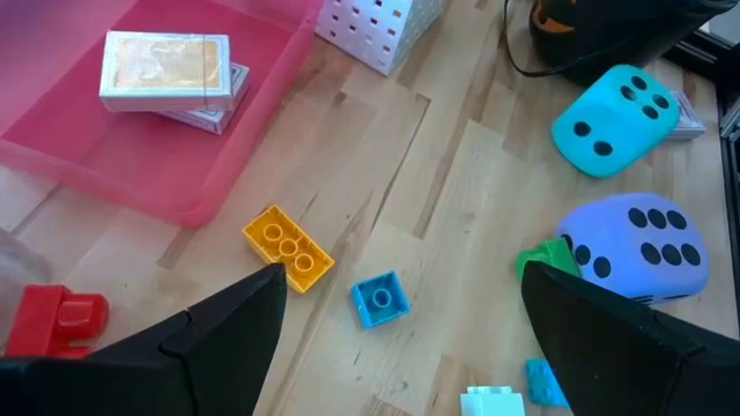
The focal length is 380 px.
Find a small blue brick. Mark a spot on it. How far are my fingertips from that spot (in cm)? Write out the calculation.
Where the fingertips would meet: at (407, 277), depth ≈ 11.0 cm
Small blue brick: at (378, 296), depth ≈ 27.8 cm
Ahead = object depth − fingertip depth = 27.8 − 11.0 = 16.8 cm
Right of the fingertips ≈ -0.6 cm
Down from the fingertips ≈ 4.4 cm
Distance = √(ahead² + right² + down²) = √(16.8² + (-0.6)² + 4.4²) = 17.4 cm
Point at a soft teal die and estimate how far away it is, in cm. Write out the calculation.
Position in the image: (620, 117)
Opposite edges: (585, 91), (644, 153)
Size in pixels = √((644 − 585)² + (153 − 91)²) = 86 px
Actual size ≈ 8.0 cm
Depth = focal length × actual size / size in pixels = 380 × 8.0 / 86 = 35.3 cm
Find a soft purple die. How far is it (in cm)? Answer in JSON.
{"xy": [630, 235], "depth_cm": 27.5}
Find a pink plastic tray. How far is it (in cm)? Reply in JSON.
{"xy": [155, 165], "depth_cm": 29.7}
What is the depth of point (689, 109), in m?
0.469
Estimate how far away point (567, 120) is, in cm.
37.9
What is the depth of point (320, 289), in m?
0.286
